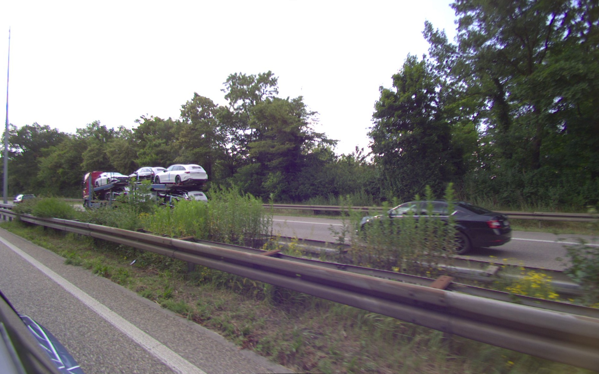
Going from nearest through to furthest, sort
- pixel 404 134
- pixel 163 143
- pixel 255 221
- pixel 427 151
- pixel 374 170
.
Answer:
1. pixel 255 221
2. pixel 427 151
3. pixel 404 134
4. pixel 374 170
5. pixel 163 143

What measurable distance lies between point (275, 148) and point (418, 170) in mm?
11234

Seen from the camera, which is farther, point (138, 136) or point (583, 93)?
point (138, 136)

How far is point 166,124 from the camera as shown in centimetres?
4526

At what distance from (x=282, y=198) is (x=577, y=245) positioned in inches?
923

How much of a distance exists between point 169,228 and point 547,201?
1768 centimetres

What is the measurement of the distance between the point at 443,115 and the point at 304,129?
9.68 meters

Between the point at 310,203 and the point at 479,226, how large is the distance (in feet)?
54.4

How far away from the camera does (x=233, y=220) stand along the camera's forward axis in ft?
19.9

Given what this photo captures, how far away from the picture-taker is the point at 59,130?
7817cm

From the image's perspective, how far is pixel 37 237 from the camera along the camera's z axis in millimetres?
10221

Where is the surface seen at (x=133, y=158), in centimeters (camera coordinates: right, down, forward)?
(-2300, -386, 4433)

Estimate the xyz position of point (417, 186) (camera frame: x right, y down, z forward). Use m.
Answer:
(7.72, 0.04, 19.60)

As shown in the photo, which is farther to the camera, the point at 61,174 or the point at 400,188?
the point at 61,174

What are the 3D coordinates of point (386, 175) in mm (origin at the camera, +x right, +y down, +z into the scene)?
(6124, -708, 20758)

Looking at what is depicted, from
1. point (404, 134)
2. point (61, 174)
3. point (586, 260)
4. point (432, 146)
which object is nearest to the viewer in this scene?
point (586, 260)

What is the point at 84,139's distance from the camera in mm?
59931

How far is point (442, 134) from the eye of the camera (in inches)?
757

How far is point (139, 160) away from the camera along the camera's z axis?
42.6 metres

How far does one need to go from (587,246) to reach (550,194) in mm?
15666

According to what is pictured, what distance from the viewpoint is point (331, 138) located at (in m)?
27.3

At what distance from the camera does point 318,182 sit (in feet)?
78.0

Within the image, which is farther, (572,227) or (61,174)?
(61,174)
